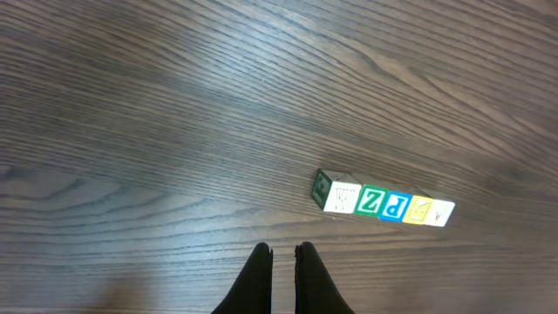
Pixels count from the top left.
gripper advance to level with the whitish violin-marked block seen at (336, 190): 0.136 m
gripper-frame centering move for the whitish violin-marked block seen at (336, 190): 0.048 m right / 0.061 m down
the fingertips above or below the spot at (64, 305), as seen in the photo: above
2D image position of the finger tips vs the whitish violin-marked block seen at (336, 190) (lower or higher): lower
